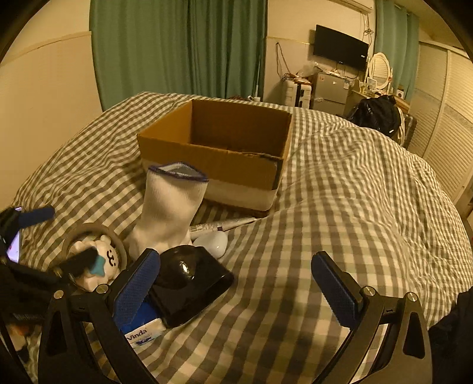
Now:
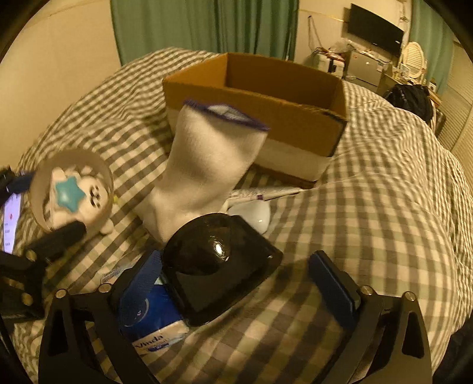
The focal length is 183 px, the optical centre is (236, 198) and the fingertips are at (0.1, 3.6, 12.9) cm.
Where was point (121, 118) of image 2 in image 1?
[104, 165]
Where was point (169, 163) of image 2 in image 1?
[143, 208]
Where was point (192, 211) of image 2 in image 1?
[162, 242]
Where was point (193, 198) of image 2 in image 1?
[161, 232]
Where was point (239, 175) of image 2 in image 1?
[191, 215]
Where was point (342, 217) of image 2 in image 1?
[281, 239]
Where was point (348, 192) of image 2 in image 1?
[290, 217]
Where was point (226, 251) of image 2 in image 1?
[192, 271]
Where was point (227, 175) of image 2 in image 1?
[182, 215]
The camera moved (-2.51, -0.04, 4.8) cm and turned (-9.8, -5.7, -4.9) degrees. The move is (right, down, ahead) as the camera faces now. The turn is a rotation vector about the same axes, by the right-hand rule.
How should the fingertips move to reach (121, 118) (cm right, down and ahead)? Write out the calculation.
Same point in image 1: (104, 165)
Lens distortion: too large to triangulate
Estimated depth ≈ 20.9 cm
Right of the camera ≈ -16.9 cm
Down from the camera ≈ -11.7 cm
From the fingertips = (right, down, depth) - fingertips = (-16.9, -11.7, 20.9) - (0.1, 3.6, 12.9) = (-17.0, -15.3, 8.0) cm
Would the fingertips close on that exact spot? no
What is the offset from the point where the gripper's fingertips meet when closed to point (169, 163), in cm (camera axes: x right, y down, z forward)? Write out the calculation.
Same point in image 1: (143, 208)
Lens distortion: small
Corrected for the turn = (143, 208) rotated by (9.8, 5.7, 4.9) degrees = (165, 170)
Shift in y = 170 - 163 = 7 px, too small to triangulate
Estimated depth ≈ 11.0 cm
Right of the camera ≈ -4.3 cm
Down from the camera ≈ -2.2 cm
From the fingertips = (right, down, depth) - fingertips = (-4.3, -2.2, 11.0) - (0.1, 3.6, 12.9) = (-4.4, -5.8, -1.9) cm
Would the fingertips close on that exact spot? no
